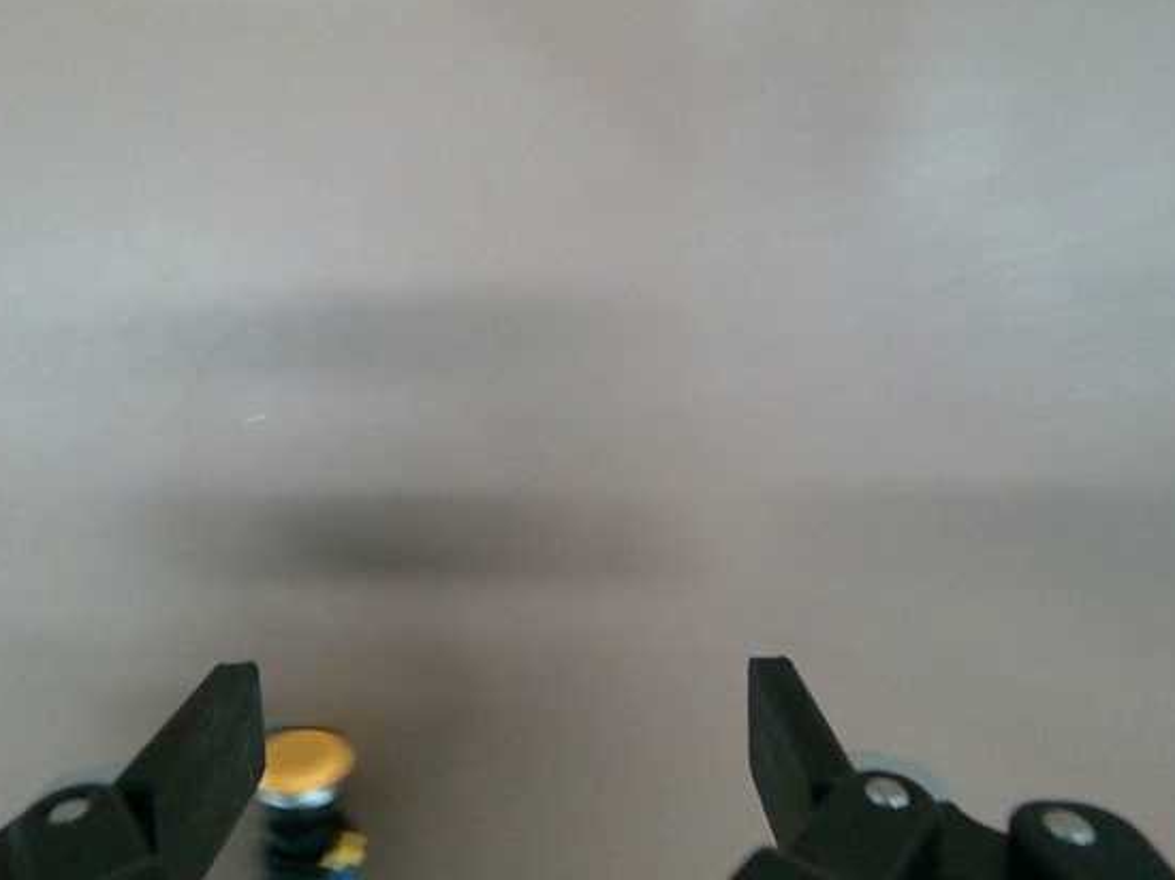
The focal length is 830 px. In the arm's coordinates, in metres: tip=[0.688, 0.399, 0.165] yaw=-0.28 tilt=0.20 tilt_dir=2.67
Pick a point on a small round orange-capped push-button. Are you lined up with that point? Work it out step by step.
Small round orange-capped push-button: at (308, 770)
Going straight down, the gripper lands at: (610, 488)
Error right in the picture ≈ -0.118 m
Error up in the picture ≈ -0.110 m
Picture right, in the arm's axes = (cos(yaw), sin(yaw)) = (cos(-0.28), sin(-0.28)) = (0.961, -0.276)
Picture up, in the arm's axes = (-sin(yaw), cos(yaw)) = (0.276, 0.961)
Move = error right · picture right + error up · picture up = -0.118 · (0.961, -0.276) + (-0.110) · (0.276, 0.961) = (-0.144, -0.073) m
New position = tip + move = (0.688, 0.399) + (-0.144, -0.073) = (0.544, 0.326) m
Distance to move = √((-0.144)² + (-0.073)²) = 0.161 m
Lined up (within 0.02 m)? 0.161 ≥ 0.02, so no
